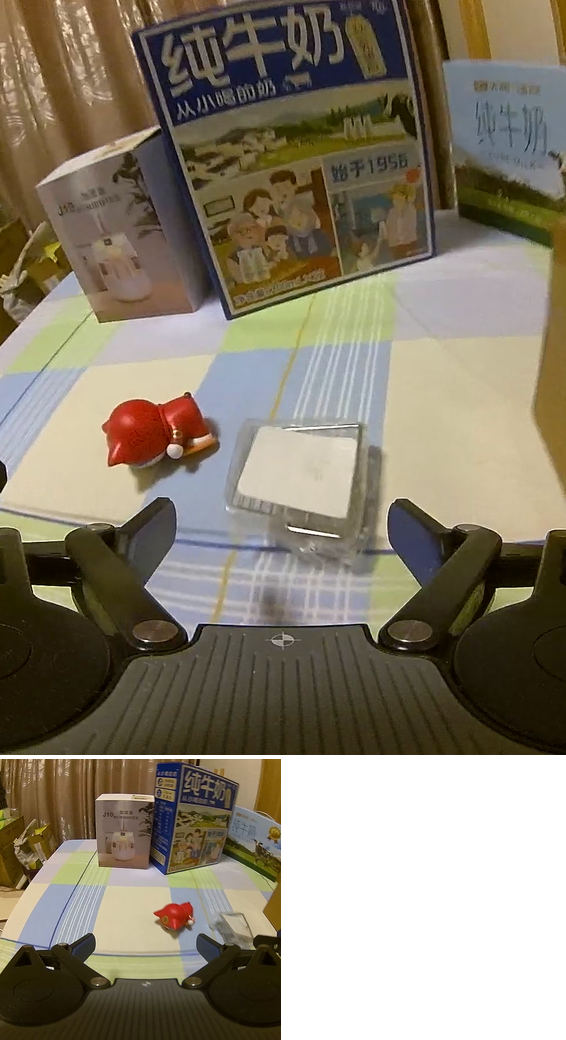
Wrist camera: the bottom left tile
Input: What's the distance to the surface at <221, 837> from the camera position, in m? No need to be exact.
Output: ~0.41 meters
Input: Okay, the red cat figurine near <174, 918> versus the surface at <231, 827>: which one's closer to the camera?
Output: the red cat figurine near <174, 918>
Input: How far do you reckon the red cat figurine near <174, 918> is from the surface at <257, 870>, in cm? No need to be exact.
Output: ~45 centimeters
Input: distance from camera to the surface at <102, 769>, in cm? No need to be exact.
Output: ~93 centimeters
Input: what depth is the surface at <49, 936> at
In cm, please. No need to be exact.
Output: ~25 centimeters
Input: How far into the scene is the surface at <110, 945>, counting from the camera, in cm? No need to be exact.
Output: ~25 centimeters
